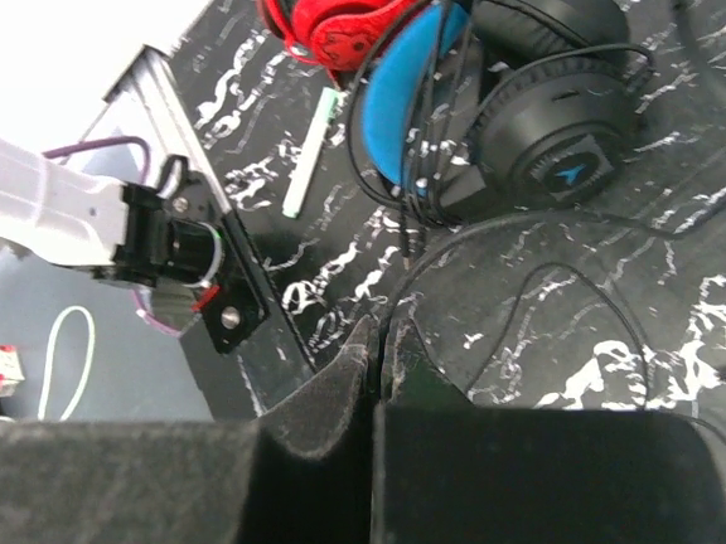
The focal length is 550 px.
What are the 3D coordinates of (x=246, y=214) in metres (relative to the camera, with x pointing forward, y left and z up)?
(0.553, 0.114, 0.057)

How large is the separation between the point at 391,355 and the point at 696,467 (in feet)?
0.29

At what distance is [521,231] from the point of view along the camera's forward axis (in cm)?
38.7

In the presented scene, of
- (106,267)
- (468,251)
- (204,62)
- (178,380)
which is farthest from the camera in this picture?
(204,62)

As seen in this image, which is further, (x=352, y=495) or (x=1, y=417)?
(x=1, y=417)

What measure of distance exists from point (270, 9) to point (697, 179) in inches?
14.25

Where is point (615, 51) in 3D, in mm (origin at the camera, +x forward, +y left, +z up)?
(294, -143, 125)

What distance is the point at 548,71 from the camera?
0.965 feet

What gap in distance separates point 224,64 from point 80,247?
0.30 m

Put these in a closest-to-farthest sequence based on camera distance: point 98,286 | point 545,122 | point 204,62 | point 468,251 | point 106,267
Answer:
point 545,122 < point 468,251 < point 106,267 < point 204,62 < point 98,286

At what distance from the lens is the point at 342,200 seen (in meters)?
0.49

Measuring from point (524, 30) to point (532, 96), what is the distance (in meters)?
0.04

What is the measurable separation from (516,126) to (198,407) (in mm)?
409

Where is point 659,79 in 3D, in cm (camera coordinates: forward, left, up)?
(34.6, -19.9, 12.9)

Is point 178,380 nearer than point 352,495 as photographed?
No

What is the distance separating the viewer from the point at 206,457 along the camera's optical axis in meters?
0.03

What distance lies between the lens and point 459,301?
1.333ft

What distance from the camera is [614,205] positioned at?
13.85 inches

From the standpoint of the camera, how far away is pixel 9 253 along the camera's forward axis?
81.7cm

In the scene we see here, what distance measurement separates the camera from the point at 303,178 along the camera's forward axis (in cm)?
51.0

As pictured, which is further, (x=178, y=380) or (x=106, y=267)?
(x=178, y=380)

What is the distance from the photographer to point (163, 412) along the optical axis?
0.58 metres

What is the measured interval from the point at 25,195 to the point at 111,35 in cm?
39.8
